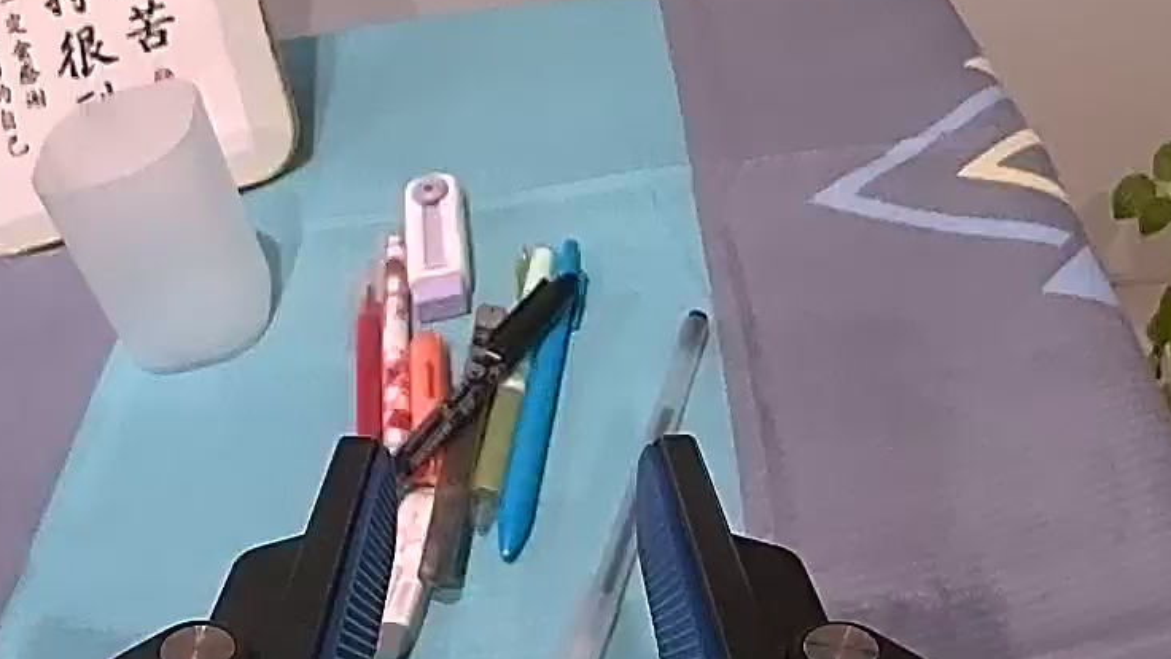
Which direction word would mislead someone about where the white-and-lilac eraser is relative to the frosted cup, right or left? Answer: left
Does nudging the frosted cup on its right side, as the camera sees it, move it farther or closer, relative to the white-and-lilac eraser? Answer: farther
